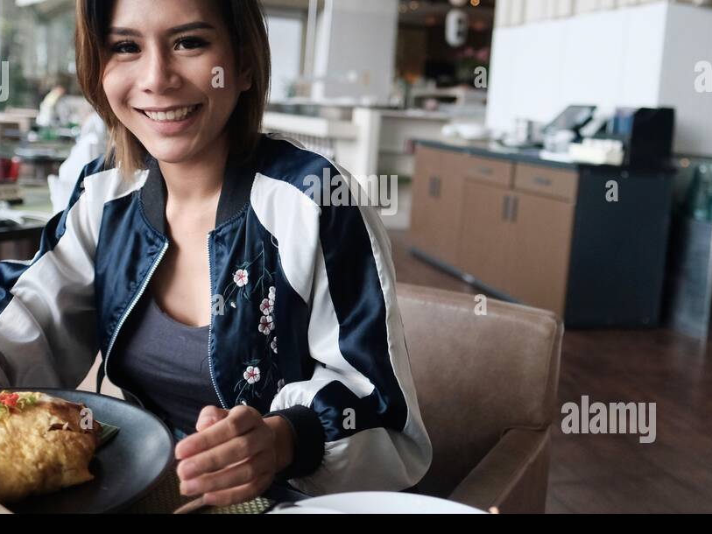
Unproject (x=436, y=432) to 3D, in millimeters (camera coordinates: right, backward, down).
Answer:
(126, -1289, 260)

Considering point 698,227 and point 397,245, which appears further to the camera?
point 397,245

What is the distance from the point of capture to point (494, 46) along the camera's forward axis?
7.05m

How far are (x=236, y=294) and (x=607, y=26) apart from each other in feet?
16.1

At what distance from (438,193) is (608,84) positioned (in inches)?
57.1

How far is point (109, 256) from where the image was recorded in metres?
1.15

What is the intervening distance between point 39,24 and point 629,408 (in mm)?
9395

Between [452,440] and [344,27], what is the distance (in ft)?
37.6

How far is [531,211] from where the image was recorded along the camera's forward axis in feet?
15.7

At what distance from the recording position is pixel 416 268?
243 inches

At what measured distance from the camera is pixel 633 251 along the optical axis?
14.9ft

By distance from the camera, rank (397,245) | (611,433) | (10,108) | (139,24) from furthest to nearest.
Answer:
(10,108)
(397,245)
(611,433)
(139,24)

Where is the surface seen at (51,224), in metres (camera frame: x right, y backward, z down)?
(-0.44, -1.18, -0.06)

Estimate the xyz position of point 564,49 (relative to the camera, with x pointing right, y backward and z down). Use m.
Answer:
(1.51, -5.86, -1.58)

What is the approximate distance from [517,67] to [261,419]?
6.23m

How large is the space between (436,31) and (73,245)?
44.9 ft

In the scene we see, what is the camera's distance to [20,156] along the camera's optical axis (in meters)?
4.28

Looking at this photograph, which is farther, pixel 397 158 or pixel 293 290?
pixel 397 158

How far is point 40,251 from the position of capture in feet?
3.79

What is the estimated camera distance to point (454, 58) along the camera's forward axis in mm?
14277

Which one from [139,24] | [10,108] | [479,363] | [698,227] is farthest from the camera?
[10,108]

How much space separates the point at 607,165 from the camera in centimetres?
440
